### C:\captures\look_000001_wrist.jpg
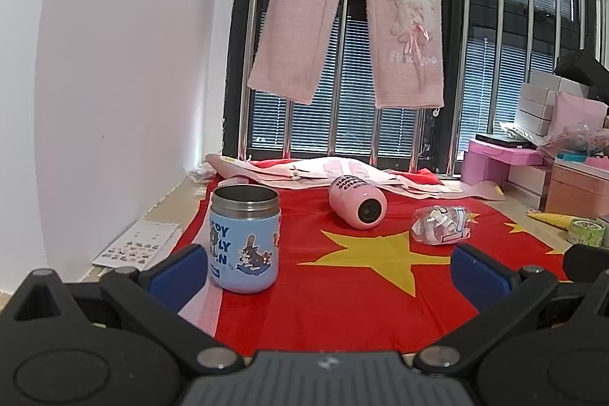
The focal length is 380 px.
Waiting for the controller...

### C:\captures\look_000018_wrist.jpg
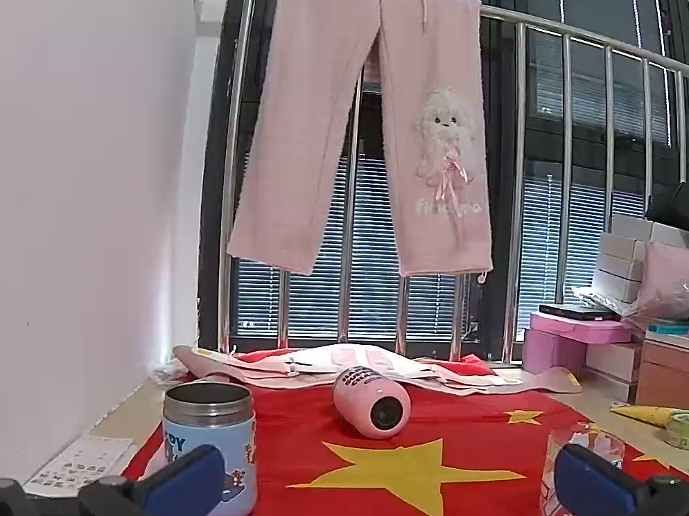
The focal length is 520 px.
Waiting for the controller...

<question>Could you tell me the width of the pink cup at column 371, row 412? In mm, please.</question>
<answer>Around 80 mm</answer>
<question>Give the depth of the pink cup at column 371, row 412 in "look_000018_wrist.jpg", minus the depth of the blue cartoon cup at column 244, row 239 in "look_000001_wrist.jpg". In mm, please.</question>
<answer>267 mm</answer>
